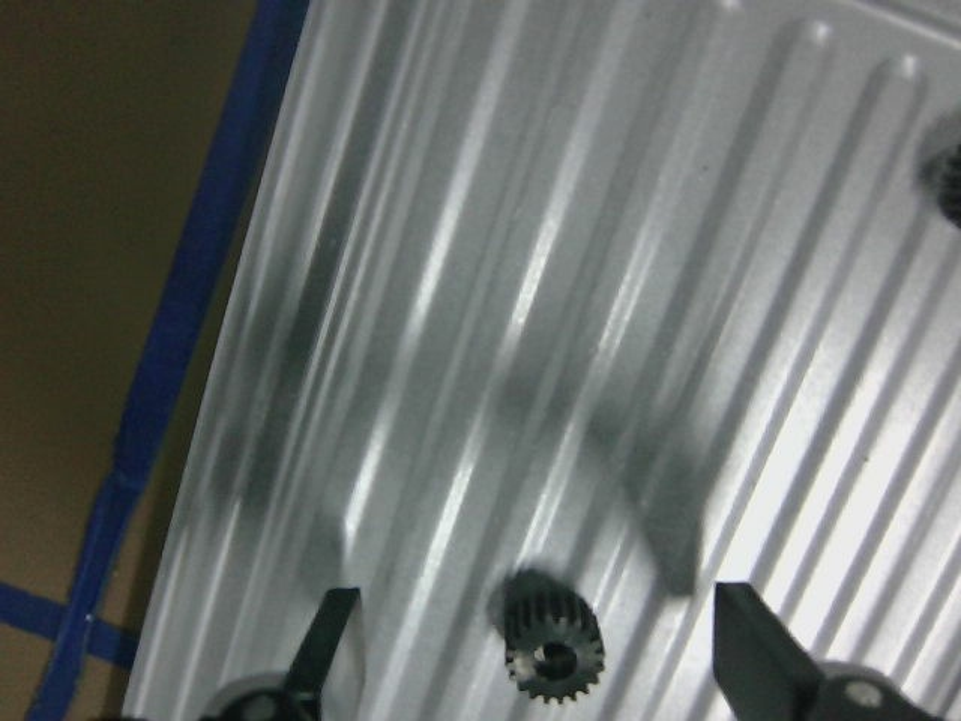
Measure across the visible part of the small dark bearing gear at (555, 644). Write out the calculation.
Real size ≈ 2.0 cm
Opposite edges: (507, 647), (601, 642)
Size in the image = sqrt((601 - 507)^2 + (647 - 642)^2) = 94 px
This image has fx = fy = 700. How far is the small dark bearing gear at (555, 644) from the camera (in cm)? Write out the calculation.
Depth = focal length * real size / size in the image = 700 * 2.0 / 94 = 14.9 cm
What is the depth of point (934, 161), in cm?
14.0
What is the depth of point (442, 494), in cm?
15.3
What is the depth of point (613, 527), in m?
0.154
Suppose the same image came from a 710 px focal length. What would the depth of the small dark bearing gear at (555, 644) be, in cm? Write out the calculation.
Depth = focal length * real size / size in the image = 710 * 2.0 / 94 = 15.1 cm
